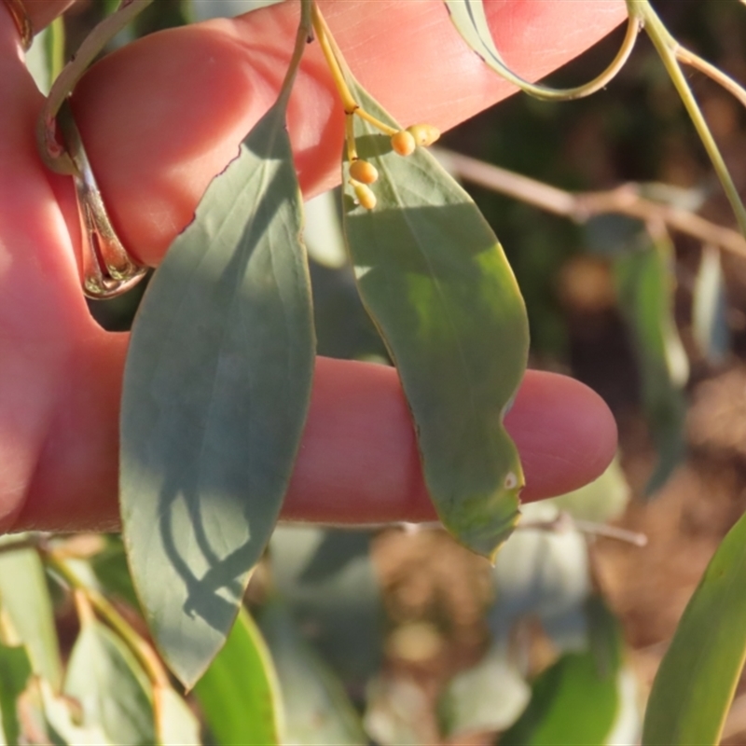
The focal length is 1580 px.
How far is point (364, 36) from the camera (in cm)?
16.7
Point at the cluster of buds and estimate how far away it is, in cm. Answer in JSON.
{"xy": [398, 146], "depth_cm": 13.9}
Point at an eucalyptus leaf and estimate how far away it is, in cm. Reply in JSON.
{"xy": [218, 398], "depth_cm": 13.7}
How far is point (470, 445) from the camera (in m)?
0.142
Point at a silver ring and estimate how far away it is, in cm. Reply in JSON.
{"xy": [96, 226], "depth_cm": 16.2}
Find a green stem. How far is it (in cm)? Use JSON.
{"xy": [112, 620], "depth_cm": 18.2}
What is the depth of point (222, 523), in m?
0.135
